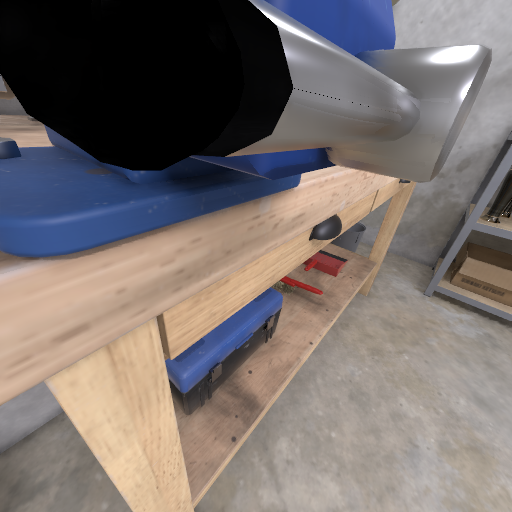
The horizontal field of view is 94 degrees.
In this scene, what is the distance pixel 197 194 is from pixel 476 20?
2.120m

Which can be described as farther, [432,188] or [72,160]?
[432,188]

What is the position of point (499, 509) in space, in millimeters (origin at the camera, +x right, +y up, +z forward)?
(708, -737, 684)

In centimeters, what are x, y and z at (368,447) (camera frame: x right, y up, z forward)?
(37.7, -64.1, 78.8)

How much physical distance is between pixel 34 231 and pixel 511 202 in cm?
197.4

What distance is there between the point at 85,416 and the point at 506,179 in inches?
69.84

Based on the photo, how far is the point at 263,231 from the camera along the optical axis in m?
0.165

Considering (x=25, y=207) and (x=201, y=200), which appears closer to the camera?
(x=25, y=207)

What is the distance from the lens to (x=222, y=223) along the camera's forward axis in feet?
0.425

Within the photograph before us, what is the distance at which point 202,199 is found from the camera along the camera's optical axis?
10.6 cm

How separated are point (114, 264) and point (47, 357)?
40 mm

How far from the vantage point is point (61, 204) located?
7.5 cm

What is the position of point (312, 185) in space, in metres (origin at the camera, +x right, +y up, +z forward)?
(0.047, 0.059, 0.196)

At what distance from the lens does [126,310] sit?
0.104 meters

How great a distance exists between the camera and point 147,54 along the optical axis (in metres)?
0.017

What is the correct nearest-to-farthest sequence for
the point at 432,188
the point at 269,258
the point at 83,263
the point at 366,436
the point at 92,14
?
the point at 92,14 < the point at 83,263 < the point at 269,258 < the point at 366,436 < the point at 432,188

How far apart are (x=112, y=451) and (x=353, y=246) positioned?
1.743 meters

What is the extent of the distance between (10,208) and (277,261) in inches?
11.04

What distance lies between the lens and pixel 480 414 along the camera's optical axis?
0.910 m

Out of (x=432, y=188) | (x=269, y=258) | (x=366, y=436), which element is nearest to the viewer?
(x=269, y=258)

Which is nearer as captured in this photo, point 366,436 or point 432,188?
point 366,436

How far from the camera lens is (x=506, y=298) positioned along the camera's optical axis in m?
1.334

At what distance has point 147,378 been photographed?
200mm
